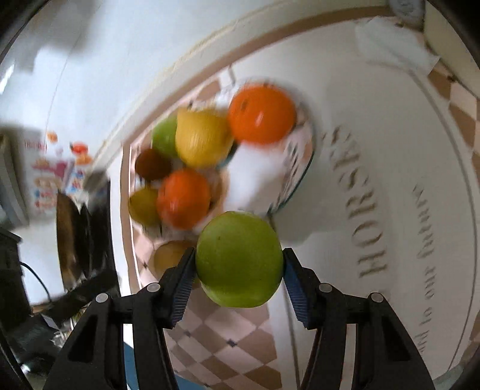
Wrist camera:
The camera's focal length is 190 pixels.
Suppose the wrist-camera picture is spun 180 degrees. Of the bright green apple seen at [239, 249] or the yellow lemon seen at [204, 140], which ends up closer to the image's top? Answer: The bright green apple
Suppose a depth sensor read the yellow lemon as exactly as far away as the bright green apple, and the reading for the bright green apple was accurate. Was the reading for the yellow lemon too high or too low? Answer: Too low
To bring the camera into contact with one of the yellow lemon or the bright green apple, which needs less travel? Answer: The bright green apple
